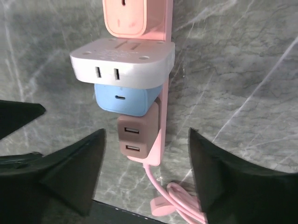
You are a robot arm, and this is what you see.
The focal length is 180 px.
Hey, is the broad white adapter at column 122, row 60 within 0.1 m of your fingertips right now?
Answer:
Yep
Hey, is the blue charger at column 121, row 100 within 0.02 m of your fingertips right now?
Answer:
Nope
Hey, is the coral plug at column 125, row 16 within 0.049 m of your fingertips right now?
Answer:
Nope
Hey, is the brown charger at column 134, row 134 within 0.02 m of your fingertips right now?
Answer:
Yep
